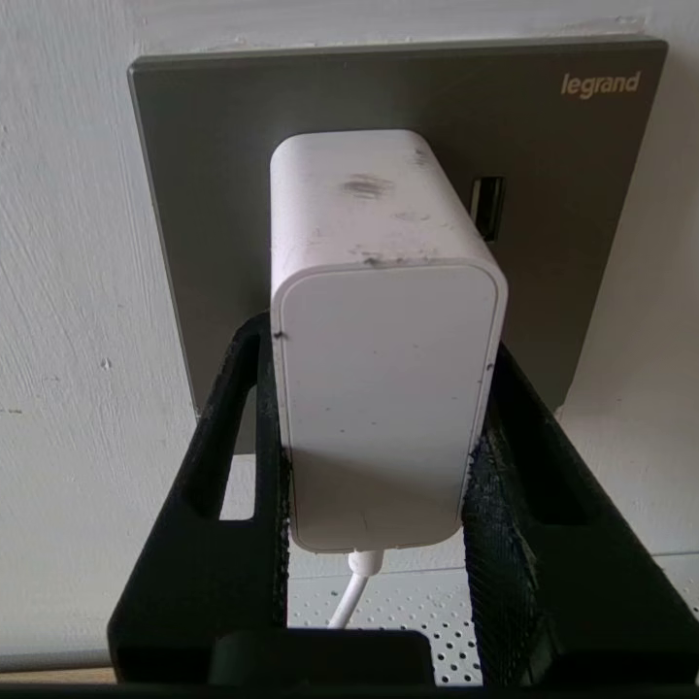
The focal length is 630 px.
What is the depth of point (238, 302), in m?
0.13
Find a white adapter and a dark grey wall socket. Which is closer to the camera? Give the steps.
White adapter: pixel (386, 309), depth ≈ 8.2 cm
Dark grey wall socket: pixel (525, 110), depth ≈ 11.0 cm
Comparison: 8.2 < 11.0
Closer to the camera: white adapter
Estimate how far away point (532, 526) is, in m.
0.08
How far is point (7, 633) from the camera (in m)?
0.23
